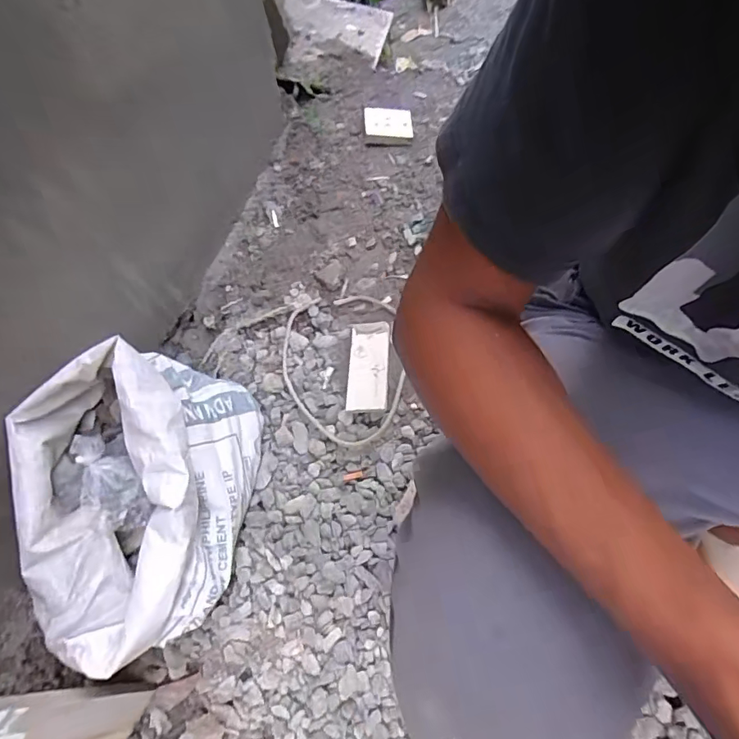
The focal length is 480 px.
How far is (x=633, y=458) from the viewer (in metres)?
0.356

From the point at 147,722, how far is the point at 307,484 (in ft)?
1.190

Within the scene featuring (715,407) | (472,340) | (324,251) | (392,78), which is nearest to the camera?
(472,340)

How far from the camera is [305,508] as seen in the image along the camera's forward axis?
68.1cm

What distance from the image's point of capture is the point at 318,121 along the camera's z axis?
3.271ft

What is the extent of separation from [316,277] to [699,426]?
628 mm

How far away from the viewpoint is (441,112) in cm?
101.7

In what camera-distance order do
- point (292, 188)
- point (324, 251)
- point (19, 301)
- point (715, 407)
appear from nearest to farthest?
point (715, 407) < point (19, 301) < point (324, 251) < point (292, 188)

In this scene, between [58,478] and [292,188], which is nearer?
[58,478]

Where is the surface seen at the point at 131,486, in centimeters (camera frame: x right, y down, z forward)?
(-29.8, 14.6, 59.4)

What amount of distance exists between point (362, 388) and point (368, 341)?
83mm

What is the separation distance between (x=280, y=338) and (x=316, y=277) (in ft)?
0.421

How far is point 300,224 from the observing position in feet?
2.995

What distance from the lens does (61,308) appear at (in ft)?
1.980

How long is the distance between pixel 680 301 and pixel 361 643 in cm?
55.9

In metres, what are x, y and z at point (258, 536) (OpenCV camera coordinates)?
(-0.160, 0.240, 0.684)

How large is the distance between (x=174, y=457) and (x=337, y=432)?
0.236 meters

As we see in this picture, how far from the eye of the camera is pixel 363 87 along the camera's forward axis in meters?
1.065

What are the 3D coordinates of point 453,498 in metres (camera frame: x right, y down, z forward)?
(0.052, 0.080, 0.294)

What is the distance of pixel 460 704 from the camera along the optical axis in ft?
0.711

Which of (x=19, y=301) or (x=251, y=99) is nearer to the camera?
(x=19, y=301)

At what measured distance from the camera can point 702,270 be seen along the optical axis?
0.241 meters

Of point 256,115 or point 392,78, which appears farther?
point 392,78
